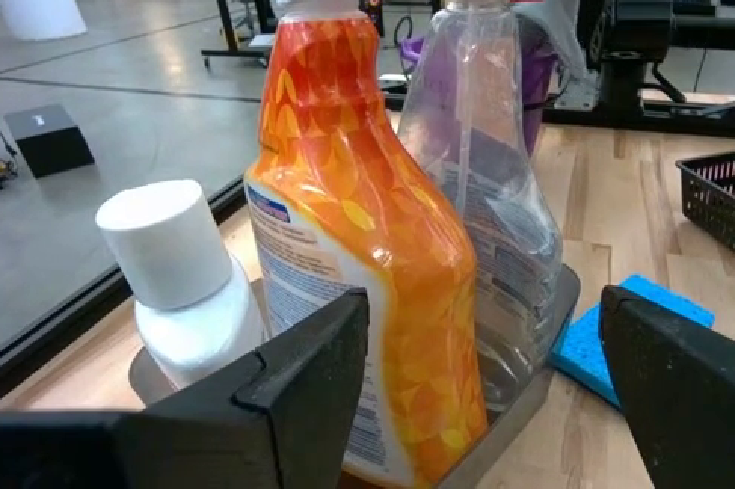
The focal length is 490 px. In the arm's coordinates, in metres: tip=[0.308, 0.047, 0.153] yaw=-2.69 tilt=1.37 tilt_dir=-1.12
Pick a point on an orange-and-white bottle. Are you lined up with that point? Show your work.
Orange-and-white bottle: pixel (358, 227)
Where the gripper would land if lowered vertically: below the picture
Error right in the picture ≈ -0.042 m
Error up in the picture ≈ 0.072 m
Picture right, in the arm's axes = (cos(yaw), sin(yaw)) = (cos(-2.69), sin(-2.69)) = (-0.900, -0.436)
Picture up, in the arm's axes = (-sin(yaw), cos(yaw)) = (0.436, -0.900)
Move = error right × picture right + error up × picture up = -0.042 × (-0.900, -0.436) + 0.072 × (0.436, -0.900) = (0.069, -0.046) m
New position = tip + move = (0.308, 0.047) + (0.069, -0.046) = (0.377, 0.001) m
Length of the move = √(0.069² + (-0.046)²) = 0.083 m
Lined up (within 0.02 m)? 0.083 ≥ 0.02, so no
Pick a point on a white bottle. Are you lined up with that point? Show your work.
White bottle: pixel (201, 328)
Where the gripper would land if lowered vertically: below the picture
Error right in the picture ≈ -0.077 m
Error up in the picture ≈ 0.016 m
Picture right, in the arm's axes = (cos(yaw), sin(yaw)) = (cos(-2.69), sin(-2.69)) = (-0.900, -0.436)
Picture up, in the arm's axes = (-sin(yaw), cos(yaw)) = (0.436, -0.900)
Move = error right × picture right + error up × picture up = -0.077 × (-0.900, -0.436) + 0.016 × (0.436, -0.900) = (0.076, 0.019) m
New position = tip + move = (0.308, 0.047) + (0.076, 0.019) = (0.384, 0.066) m
Length of the move = √(0.076² + 0.019²) = 0.078 m
Lined up (within 0.02 m)? 0.078 ≥ 0.02, so no
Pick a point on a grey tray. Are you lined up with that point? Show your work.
Grey tray: pixel (509, 420)
Where the gripper would land if lowered vertically: below the picture
Error right in the picture ≈ 0.020 m
Error up in the picture ≈ 0.075 m
Picture right, in the arm's axes = (cos(yaw), sin(yaw)) = (cos(-2.69), sin(-2.69)) = (-0.900, -0.436)
Picture up, in the arm's axes = (-sin(yaw), cos(yaw)) = (0.436, -0.900)
Move = error right × picture right + error up × picture up = 0.020 × (-0.900, -0.436) + 0.075 × (0.436, -0.900) = (0.015, -0.076) m
New position = tip + move = (0.308, 0.047) + (0.015, -0.076) = (0.323, -0.029) m
Length of the move = √(0.015² + (-0.076)²) = 0.077 m
Lined up (within 0.02 m)? 0.077 ≥ 0.02, so no
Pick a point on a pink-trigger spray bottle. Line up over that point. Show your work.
Pink-trigger spray bottle: pixel (459, 132)
Where the gripper would land if lowered vertically: below the picture
Error right in the picture ≈ -0.002 m
Error up in the picture ≈ 0.122 m
Picture right, in the arm's axes = (cos(yaw), sin(yaw)) = (cos(-2.69), sin(-2.69)) = (-0.900, -0.436)
Picture up, in the arm's axes = (-sin(yaw), cos(yaw)) = (0.436, -0.900)
Move = error right × picture right + error up × picture up = -0.002 × (-0.900, -0.436) + 0.122 × (0.436, -0.900) = (0.055, -0.109) m
New position = tip + move = (0.308, 0.047) + (0.055, -0.109) = (0.363, -0.062) m
Length of the move = √(0.055² + (-0.109)²) = 0.122 m
Lined up to begin with (within 0.02 m)? 0.122 ≥ 0.02, so no
